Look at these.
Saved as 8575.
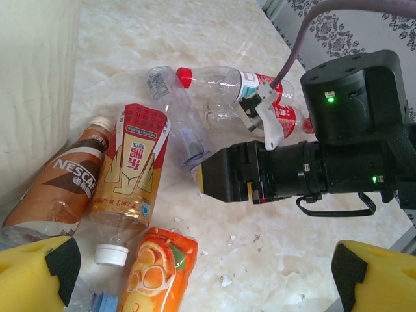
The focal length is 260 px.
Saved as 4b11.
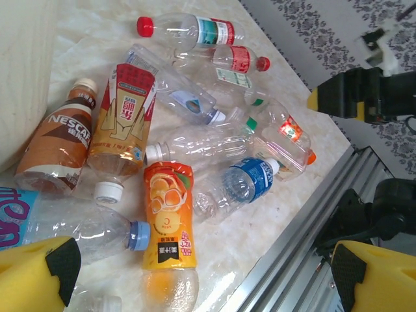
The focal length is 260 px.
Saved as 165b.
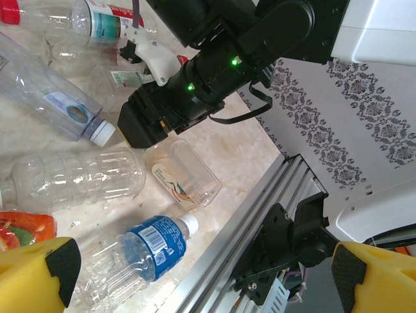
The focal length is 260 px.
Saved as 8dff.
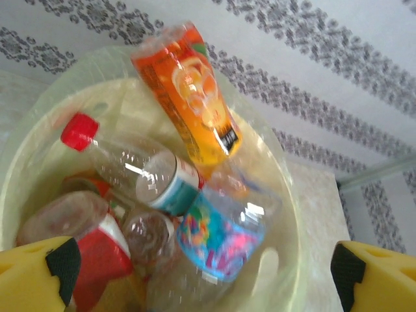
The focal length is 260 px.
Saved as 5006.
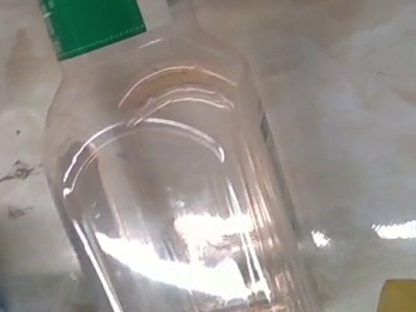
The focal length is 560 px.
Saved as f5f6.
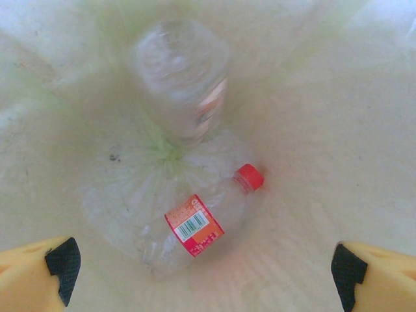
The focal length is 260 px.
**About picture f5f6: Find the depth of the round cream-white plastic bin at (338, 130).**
337mm

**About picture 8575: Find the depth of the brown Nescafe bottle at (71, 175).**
247mm

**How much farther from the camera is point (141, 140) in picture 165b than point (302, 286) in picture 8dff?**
64mm

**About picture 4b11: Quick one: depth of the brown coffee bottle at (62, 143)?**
262mm

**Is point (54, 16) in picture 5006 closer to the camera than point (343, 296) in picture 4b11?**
no

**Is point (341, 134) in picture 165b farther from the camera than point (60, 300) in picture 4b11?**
yes

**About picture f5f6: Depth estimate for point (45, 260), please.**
76mm

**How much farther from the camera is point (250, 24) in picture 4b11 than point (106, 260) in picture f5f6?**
373mm

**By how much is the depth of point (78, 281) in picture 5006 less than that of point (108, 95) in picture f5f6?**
102mm

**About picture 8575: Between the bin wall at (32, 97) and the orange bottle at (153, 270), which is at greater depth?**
the orange bottle

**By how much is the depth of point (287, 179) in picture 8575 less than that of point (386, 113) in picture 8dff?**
335mm

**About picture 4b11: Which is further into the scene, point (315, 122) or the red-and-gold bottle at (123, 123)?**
point (315, 122)

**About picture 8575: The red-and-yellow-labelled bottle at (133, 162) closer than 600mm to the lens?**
yes

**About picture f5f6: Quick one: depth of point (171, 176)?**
316mm

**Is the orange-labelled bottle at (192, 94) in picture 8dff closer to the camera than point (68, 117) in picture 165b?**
yes

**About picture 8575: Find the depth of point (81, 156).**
267mm

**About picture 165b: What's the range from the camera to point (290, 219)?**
529mm

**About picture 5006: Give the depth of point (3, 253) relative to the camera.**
212mm

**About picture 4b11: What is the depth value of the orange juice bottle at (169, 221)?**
284mm

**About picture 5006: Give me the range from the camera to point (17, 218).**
206mm

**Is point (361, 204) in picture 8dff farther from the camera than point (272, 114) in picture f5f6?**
yes

